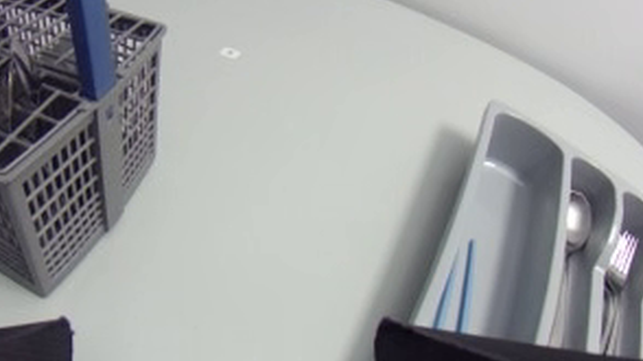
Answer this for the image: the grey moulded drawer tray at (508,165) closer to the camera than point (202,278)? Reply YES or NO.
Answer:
NO
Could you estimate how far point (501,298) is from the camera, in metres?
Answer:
About 0.362 m from the camera.
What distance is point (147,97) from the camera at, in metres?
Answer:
The depth is 0.302 m.
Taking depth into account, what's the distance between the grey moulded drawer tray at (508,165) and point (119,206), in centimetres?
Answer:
About 35.3 cm.
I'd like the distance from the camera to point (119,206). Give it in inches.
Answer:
Estimated at 12.2 in.
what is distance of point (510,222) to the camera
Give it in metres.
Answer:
Close to 0.423 m.
